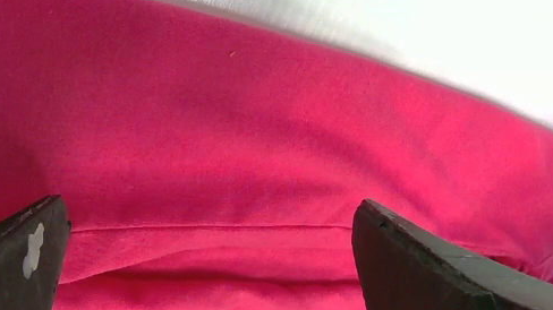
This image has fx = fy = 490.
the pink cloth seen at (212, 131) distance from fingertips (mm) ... 37
